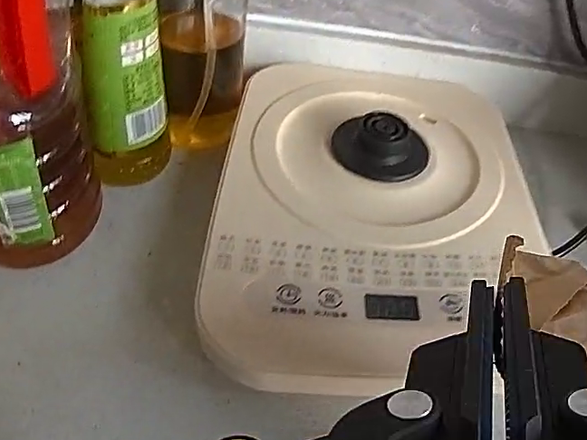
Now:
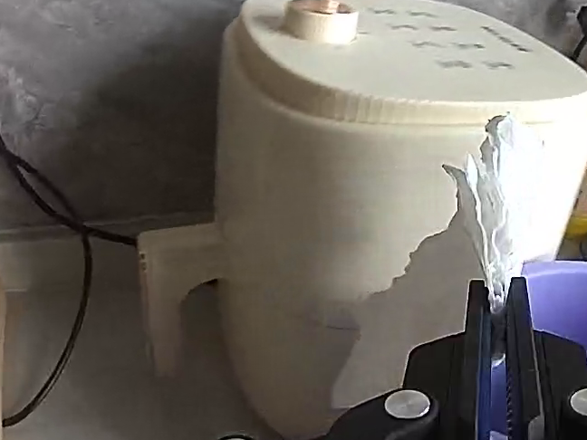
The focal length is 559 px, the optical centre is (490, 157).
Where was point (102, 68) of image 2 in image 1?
out of view
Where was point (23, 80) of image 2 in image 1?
out of view
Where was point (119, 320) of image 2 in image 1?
out of view
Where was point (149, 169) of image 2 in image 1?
out of view
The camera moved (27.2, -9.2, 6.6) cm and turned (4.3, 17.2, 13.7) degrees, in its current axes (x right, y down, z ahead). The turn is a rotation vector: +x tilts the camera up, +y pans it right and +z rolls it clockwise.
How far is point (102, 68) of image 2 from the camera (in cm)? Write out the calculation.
Match in image 1: out of view, so can't triangulate
Depth by eye ≈ 32.8 cm
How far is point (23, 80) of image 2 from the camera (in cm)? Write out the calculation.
Match in image 1: out of view, so can't triangulate
Depth by eye ≈ 29.1 cm
